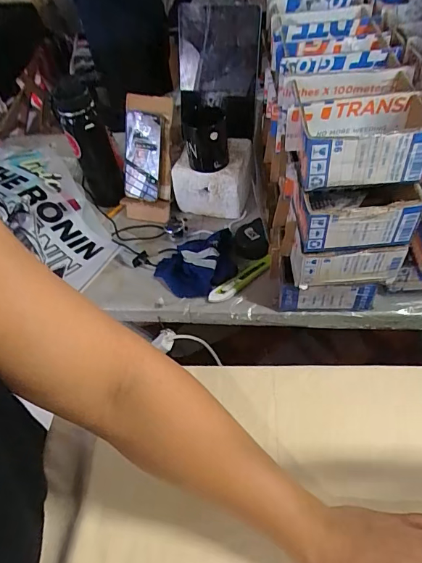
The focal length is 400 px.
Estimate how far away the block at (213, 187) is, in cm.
86.7
